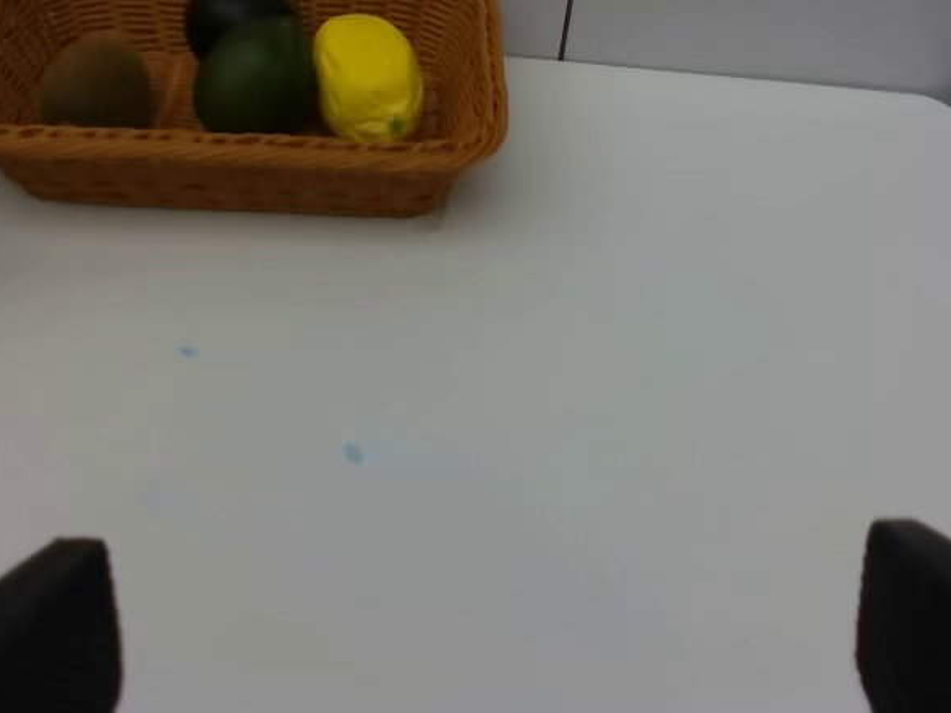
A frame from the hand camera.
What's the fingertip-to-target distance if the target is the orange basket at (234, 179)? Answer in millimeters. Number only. 435
